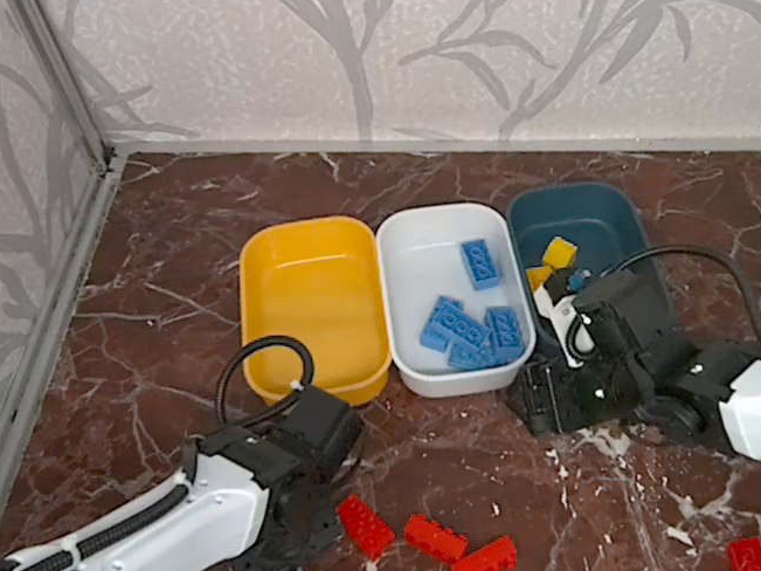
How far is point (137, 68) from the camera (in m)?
1.16
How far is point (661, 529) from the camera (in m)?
0.88
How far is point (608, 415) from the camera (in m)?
0.76
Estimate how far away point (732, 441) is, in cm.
62.7
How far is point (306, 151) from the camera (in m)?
1.23
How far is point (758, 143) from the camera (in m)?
1.27
